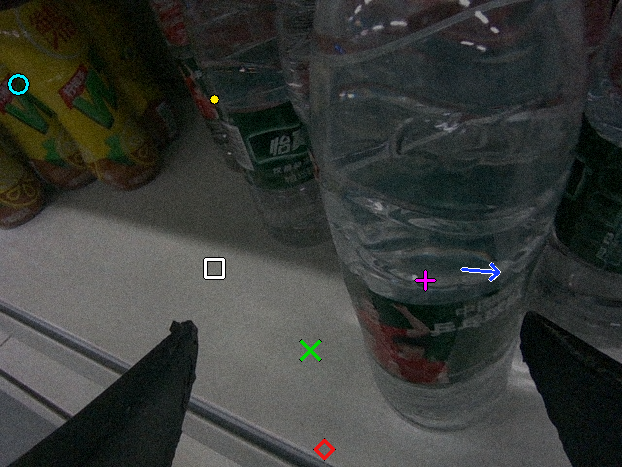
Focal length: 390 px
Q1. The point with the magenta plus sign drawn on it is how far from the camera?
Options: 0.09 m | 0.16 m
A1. 0.09 m

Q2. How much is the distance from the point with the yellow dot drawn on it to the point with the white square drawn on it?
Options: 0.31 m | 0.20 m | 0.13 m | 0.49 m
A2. 0.13 m

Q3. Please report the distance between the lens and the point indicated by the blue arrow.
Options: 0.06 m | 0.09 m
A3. 0.09 m

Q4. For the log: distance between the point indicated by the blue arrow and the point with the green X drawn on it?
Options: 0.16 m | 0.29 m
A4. 0.16 m

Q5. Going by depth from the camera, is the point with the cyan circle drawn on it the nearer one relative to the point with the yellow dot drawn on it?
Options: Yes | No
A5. No

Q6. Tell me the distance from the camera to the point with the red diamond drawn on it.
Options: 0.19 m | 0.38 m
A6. 0.19 m

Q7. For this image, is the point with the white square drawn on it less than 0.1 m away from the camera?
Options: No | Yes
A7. No

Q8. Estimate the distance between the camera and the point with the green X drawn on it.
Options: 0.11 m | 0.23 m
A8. 0.23 m

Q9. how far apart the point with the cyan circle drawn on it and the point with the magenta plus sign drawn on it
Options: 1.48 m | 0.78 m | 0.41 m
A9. 0.41 m

